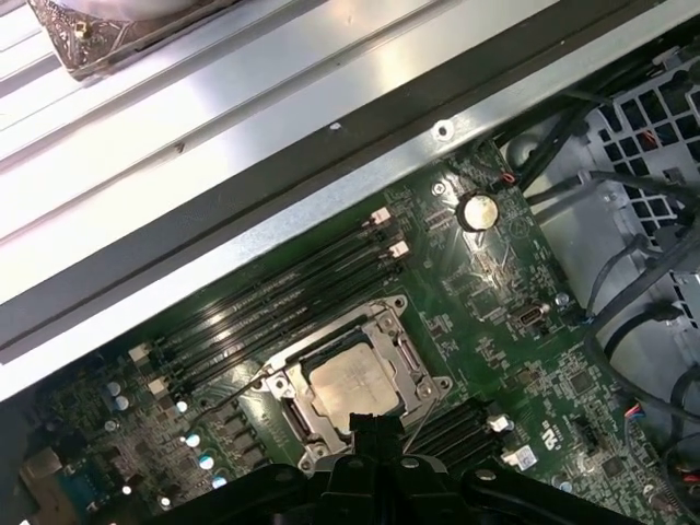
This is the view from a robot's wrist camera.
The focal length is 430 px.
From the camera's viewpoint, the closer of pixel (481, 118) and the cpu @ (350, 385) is pixel (481, 118).
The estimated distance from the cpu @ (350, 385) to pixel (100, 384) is 14.3 cm.
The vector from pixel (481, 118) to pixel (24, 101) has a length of 28.3 cm.
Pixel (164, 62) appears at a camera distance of 26.5 cm.
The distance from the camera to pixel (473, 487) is 10.4 cm.
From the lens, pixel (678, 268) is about 19.2 cm away.
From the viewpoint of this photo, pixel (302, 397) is 24.7 cm away.
